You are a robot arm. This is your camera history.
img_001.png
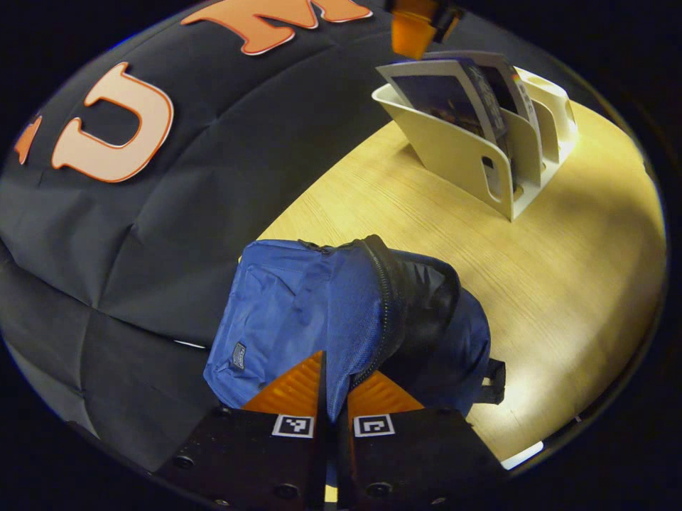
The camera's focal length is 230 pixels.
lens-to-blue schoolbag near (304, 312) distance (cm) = 30.4
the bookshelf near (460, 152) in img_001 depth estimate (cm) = 24.5
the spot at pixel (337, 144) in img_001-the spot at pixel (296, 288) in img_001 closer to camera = spot at pixel (296, 288) in img_001
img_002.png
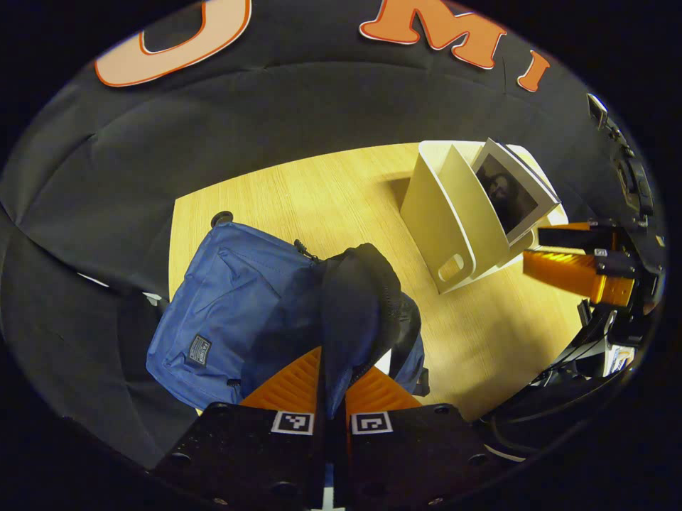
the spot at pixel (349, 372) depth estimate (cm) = 9.9
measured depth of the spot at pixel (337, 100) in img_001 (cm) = 44.0
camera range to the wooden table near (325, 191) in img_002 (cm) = 50.1
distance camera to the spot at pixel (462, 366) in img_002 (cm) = 32.9
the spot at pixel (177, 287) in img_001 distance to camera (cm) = 55.9
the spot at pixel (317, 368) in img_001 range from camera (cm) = 11.2
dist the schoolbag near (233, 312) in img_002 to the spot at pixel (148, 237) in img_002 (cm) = 46.5
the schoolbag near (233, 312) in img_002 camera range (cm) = 28.1
